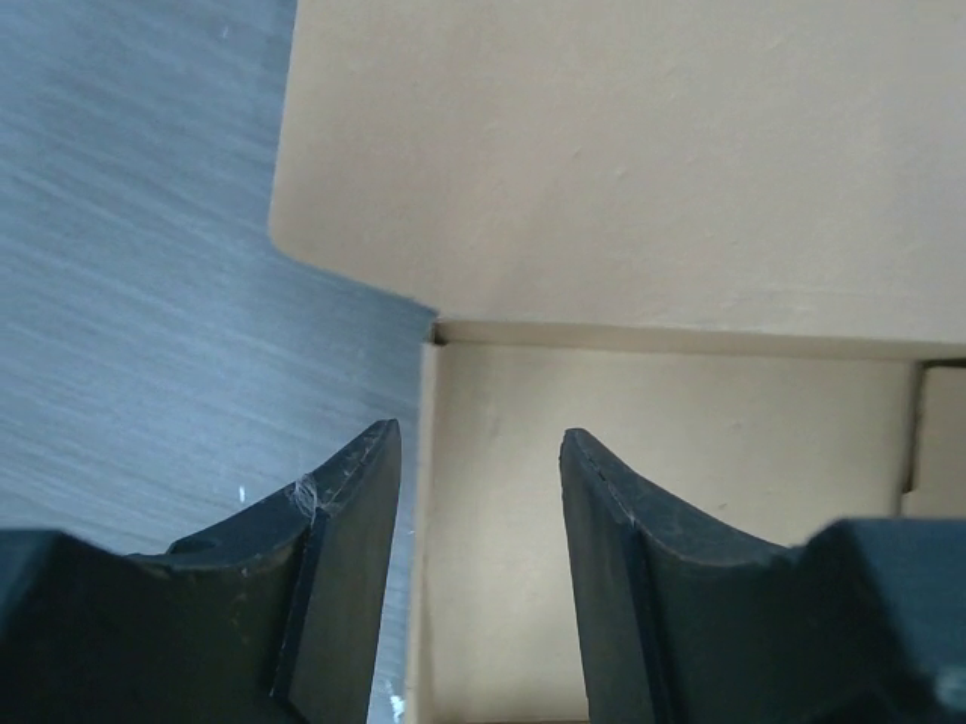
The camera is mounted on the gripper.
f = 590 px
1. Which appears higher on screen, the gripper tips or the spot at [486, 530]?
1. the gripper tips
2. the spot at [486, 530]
1. the gripper tips
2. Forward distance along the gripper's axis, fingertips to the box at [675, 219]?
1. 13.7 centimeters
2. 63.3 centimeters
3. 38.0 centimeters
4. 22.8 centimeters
1. 13.7 centimeters
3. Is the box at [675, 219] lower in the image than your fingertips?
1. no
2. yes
1. no
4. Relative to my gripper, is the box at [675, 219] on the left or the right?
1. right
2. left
1. right
